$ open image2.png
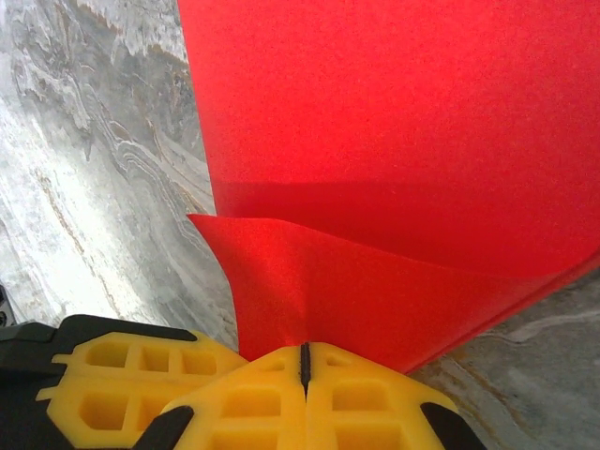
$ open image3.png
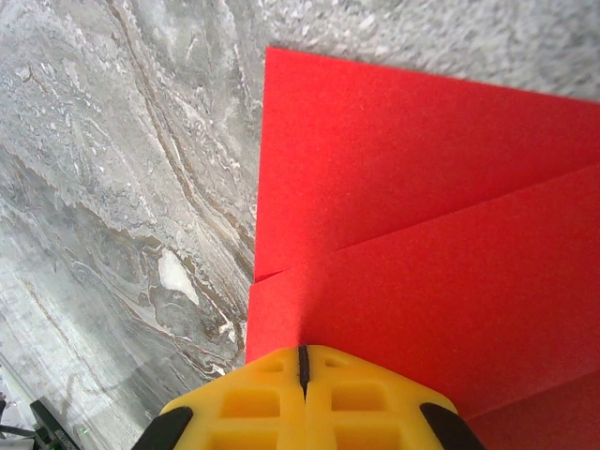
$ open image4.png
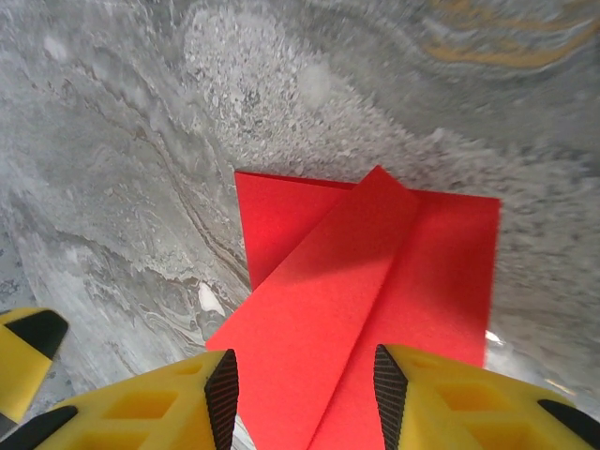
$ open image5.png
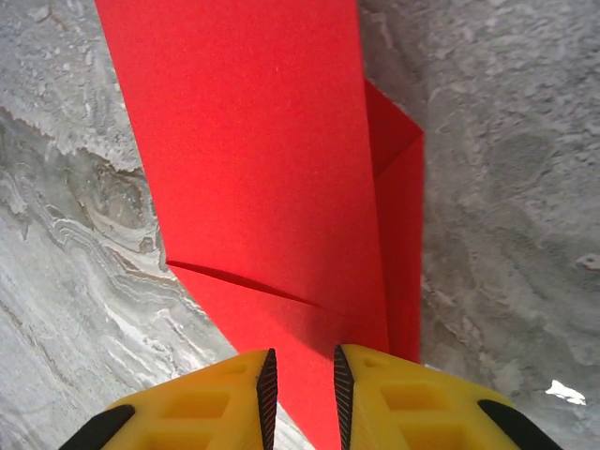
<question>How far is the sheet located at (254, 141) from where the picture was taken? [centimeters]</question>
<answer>9.5</answer>
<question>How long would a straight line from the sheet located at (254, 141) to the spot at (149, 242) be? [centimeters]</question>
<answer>7.4</answer>
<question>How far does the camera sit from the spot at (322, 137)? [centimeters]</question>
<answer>8.3</answer>
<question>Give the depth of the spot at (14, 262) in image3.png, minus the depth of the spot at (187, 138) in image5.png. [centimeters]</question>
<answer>16.1</answer>
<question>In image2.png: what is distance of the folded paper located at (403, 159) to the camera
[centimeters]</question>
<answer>6.7</answer>
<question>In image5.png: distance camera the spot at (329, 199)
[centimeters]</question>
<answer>8.7</answer>
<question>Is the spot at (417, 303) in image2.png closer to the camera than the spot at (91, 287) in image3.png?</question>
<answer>yes</answer>
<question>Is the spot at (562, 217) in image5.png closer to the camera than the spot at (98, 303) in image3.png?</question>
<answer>yes</answer>
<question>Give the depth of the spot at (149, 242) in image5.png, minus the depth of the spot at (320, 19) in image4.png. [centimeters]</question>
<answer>4.6</answer>
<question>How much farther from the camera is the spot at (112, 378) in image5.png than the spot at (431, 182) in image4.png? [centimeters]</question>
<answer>9.3</answer>
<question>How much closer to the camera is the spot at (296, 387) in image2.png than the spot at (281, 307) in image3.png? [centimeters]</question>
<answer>2.6</answer>
